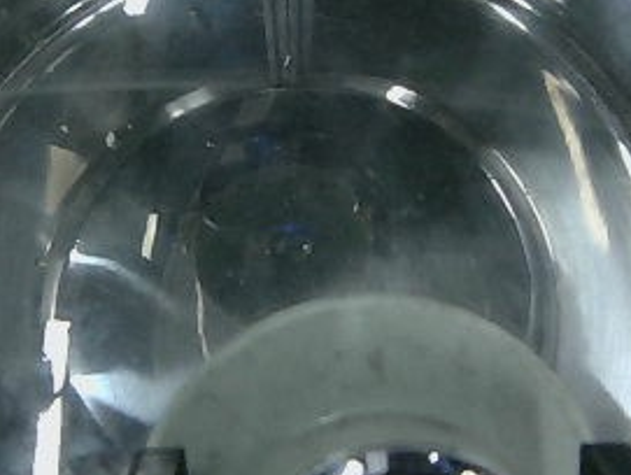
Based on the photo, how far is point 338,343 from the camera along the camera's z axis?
0.151m

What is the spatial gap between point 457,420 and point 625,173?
5.02 inches

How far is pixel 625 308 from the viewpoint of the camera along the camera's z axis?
27.3 cm

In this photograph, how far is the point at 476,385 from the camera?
150 mm

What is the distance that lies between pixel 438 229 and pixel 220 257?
0.057 metres

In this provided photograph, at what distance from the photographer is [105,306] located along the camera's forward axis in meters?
0.274

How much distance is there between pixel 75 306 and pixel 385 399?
145 millimetres

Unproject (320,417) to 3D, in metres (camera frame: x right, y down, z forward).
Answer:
(0.001, 0.023, 0.142)

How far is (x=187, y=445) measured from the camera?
0.149 metres

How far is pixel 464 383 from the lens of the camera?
0.491 feet

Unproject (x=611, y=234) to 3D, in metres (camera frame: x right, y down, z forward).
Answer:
(0.072, -0.001, 0.267)

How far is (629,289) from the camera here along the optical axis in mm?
270

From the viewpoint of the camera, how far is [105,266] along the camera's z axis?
27.3cm

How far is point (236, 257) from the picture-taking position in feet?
0.925

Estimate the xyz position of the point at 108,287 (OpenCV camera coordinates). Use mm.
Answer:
(-52, 12, 274)
